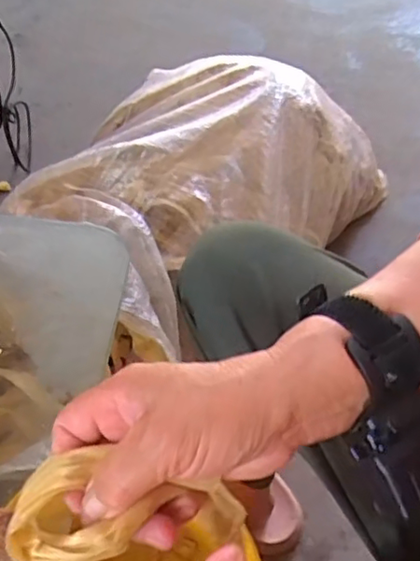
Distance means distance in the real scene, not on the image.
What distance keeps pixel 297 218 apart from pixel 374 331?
0.632 m

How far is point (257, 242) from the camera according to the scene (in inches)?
17.81

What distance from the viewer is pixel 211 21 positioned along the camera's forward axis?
1363 mm

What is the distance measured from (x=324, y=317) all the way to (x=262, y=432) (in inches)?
2.57

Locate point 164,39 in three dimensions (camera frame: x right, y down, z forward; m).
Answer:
(-0.105, -0.561, 1.374)

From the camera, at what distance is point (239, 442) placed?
0.869 ft

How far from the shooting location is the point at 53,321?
423mm

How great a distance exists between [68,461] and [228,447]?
0.248 ft

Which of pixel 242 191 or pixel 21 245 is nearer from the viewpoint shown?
pixel 21 245

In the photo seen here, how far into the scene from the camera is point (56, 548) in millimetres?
267

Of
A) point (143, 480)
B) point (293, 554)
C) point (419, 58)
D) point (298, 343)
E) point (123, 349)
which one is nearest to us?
point (143, 480)

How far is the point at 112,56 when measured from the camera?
1.328 m

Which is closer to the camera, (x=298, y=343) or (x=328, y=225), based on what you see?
(x=298, y=343)

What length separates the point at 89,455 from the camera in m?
0.283

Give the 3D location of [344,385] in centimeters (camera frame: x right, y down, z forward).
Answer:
(6.1, 4.7, 28.5)

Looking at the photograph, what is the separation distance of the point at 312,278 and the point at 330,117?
23.02 inches

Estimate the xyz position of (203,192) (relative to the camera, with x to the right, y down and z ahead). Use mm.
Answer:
(-11, -125, 855)

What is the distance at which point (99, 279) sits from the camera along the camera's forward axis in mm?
443

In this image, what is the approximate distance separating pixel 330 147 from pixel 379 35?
58.9 centimetres

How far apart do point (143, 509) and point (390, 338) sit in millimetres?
137

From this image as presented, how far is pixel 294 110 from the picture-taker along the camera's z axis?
0.912 metres

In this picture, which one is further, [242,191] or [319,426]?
[242,191]

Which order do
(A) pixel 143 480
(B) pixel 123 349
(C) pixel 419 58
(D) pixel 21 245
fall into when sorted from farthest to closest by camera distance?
(C) pixel 419 58
(B) pixel 123 349
(D) pixel 21 245
(A) pixel 143 480
